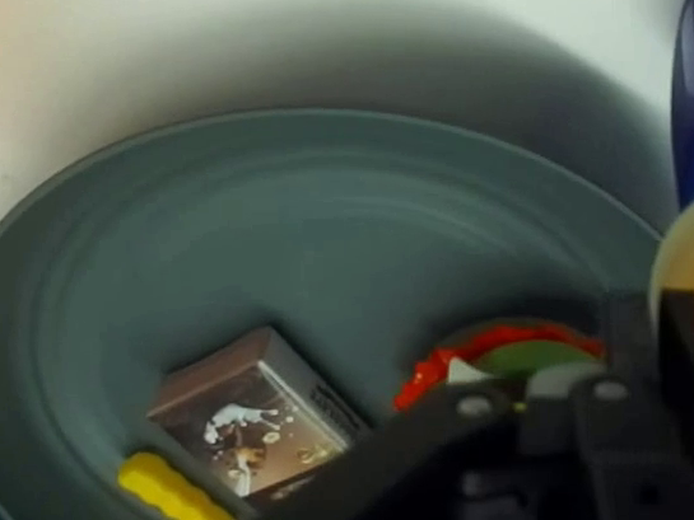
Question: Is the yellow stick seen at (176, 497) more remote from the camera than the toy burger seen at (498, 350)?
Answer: yes

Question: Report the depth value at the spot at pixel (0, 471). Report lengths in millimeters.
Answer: That's 325 millimeters.

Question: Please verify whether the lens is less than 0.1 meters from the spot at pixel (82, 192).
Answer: no

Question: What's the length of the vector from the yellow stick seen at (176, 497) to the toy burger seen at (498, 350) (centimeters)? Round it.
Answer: Around 14 centimeters.

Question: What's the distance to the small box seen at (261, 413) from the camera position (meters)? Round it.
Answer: 0.31 meters.

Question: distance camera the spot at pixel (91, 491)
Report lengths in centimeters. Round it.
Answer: It's 35 centimeters away.

